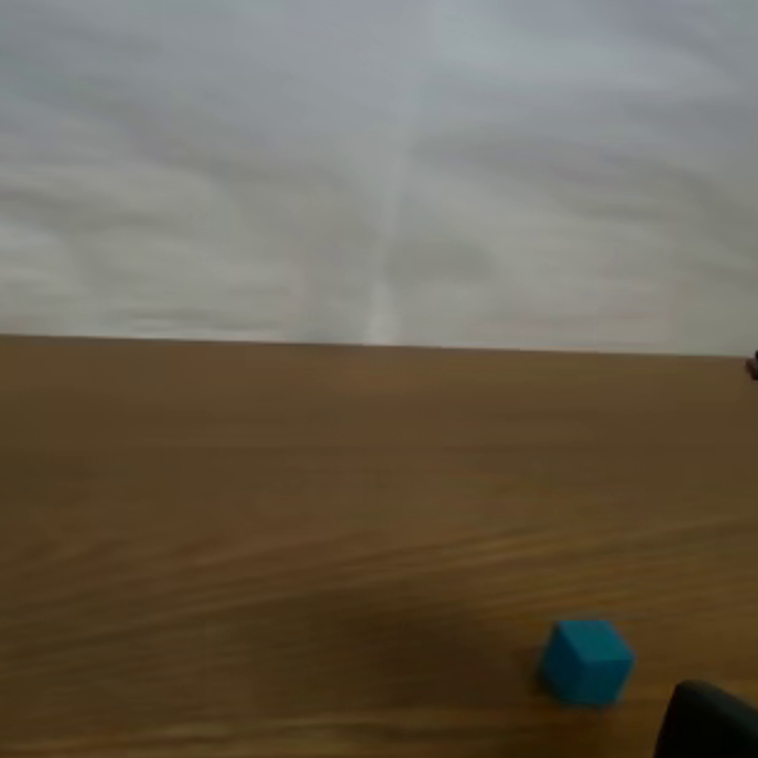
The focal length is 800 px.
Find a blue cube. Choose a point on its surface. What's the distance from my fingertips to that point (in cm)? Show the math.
Where the fingertips would meet: pixel (269, 730), depth ~ 9.6 cm
Blue cube: pixel (587, 658), depth ~ 33.9 cm
Forward = object depth - fingertip depth = 33.9 - 9.6 = 24.3 cm
Right of the fingertips ~ 13.7 cm
Down from the fingertips ~ 5.9 cm
Total distance = sqrt(forward**2 + right**2 + down**2) = sqrt(24.3**2 + 13.7**2 + 5.9**2) = 28.5 cm
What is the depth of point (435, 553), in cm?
43.7
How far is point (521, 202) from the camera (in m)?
0.65
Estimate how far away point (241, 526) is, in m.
0.43
